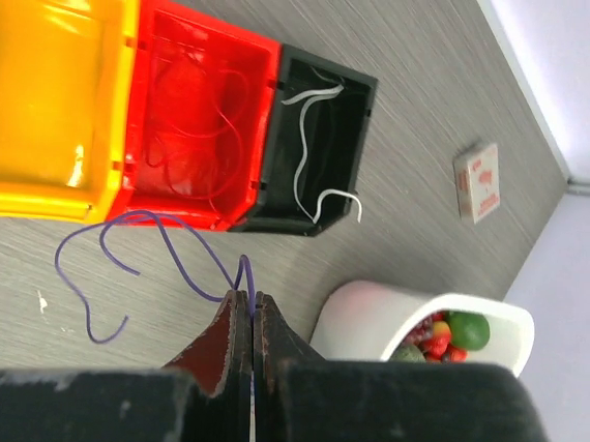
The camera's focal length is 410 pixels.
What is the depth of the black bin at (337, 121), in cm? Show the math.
Actual span ≈ 18.0 cm
Edge pixels: (286, 233), (335, 63)
Span in pixels = √((335 - 286)² + (233 - 63)²) = 177 px
Depth = focal length × actual span / span in pixels = 410 × 18.0 / 177 = 41.7 cm
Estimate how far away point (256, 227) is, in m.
0.43
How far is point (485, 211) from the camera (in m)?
0.67
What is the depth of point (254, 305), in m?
0.13
